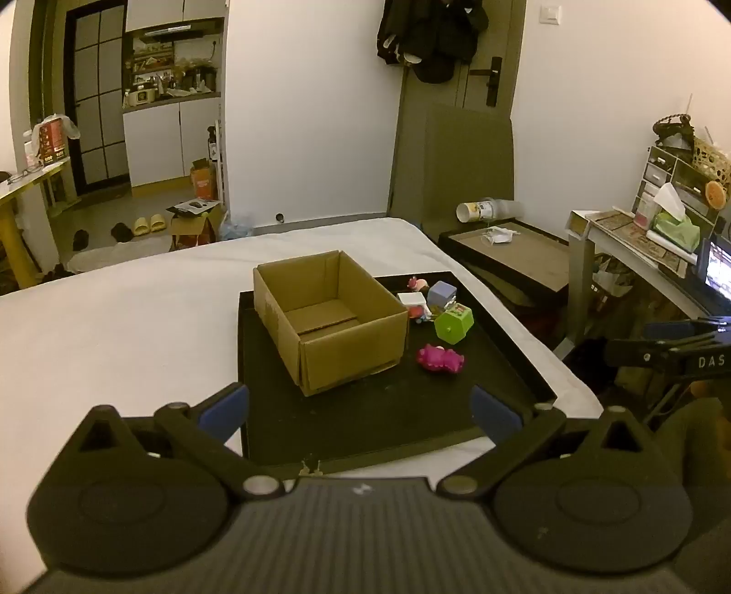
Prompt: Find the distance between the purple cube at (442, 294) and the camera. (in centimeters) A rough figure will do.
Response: 61

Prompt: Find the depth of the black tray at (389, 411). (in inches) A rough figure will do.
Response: 17

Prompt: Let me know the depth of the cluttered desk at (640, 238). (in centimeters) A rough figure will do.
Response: 46

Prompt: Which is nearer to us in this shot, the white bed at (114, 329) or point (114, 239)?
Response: white bed at (114, 329)

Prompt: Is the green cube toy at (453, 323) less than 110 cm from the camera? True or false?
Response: true

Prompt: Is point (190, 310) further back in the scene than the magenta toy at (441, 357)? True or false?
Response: true

